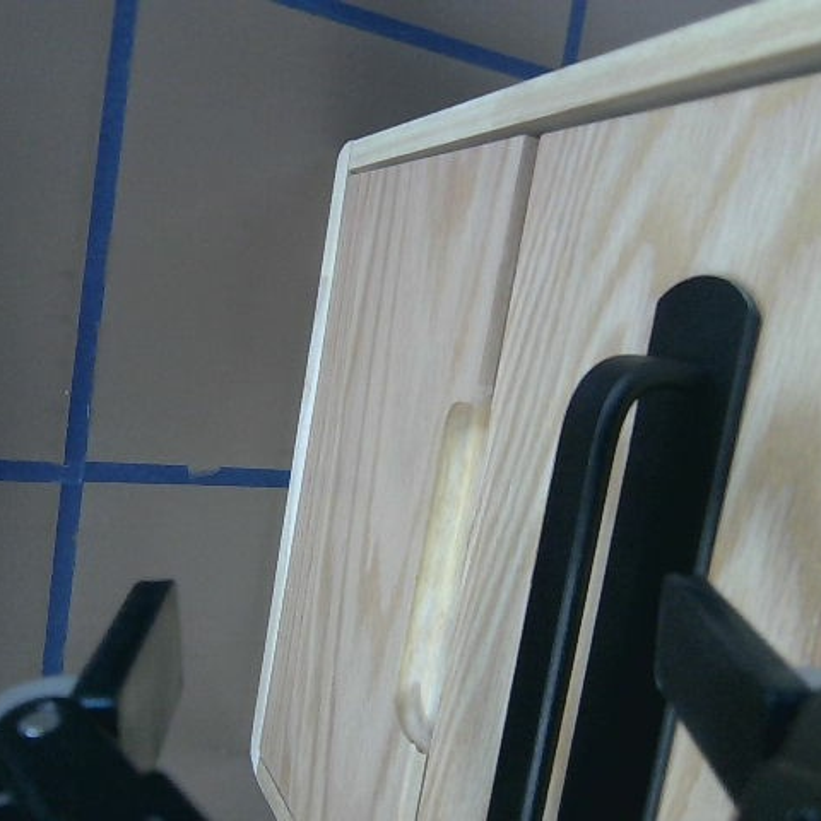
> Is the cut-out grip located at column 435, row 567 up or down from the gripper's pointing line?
It's down in the gripper's frame.
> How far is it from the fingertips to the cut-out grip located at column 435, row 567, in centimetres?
I estimate 13.2 cm.
